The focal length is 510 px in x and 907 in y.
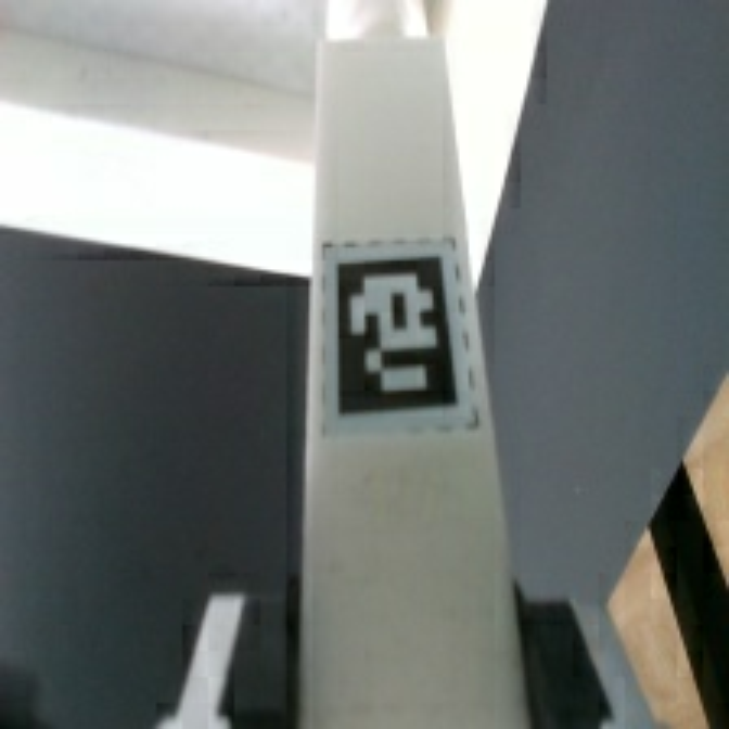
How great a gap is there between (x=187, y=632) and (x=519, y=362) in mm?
231

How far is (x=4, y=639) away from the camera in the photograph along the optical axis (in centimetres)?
32.4

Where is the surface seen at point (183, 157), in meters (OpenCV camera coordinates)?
(-0.061, -0.037, 0.168)

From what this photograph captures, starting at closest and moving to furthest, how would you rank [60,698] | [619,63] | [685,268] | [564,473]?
1. [619,63]
2. [685,268]
3. [564,473]
4. [60,698]

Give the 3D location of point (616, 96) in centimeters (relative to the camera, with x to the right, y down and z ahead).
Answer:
(9.6, -5.8, 20.1)

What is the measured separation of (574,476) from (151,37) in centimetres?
24.6

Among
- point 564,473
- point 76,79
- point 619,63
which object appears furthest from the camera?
point 564,473

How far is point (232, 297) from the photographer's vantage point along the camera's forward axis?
0.749 ft

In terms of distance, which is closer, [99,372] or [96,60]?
[96,60]

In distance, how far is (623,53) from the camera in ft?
0.637

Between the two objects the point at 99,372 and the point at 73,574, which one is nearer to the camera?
the point at 99,372

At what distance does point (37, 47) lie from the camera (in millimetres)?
172

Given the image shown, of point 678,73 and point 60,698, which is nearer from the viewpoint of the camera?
point 678,73

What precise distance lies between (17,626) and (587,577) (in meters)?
0.362

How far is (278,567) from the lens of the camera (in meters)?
0.312

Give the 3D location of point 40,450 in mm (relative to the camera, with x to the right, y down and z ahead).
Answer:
(-165, 26, 259)

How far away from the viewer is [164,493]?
0.911 feet

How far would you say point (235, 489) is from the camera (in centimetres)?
28.0

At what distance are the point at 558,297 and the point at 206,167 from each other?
15.9 centimetres

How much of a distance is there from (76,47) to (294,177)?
0.079 metres

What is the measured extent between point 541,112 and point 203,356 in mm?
159

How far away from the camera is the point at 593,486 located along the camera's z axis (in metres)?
0.299

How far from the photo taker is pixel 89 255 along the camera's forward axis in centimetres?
21.5
